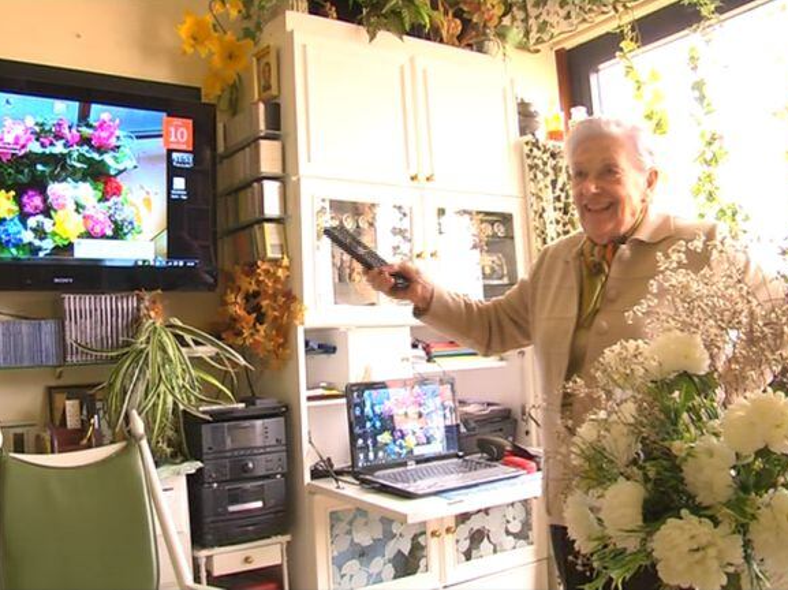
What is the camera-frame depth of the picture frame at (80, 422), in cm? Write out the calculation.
Edge pixels: (76, 384), (76, 450)
Physical size parallel to the image plane ≈ 21.2 cm
Apparent size = 450 - 384 = 66 px
Focal length ≈ 720 px
Distance = focal length * physical size / apparent size = 720 * 21.2 / 66 = 231.3 cm
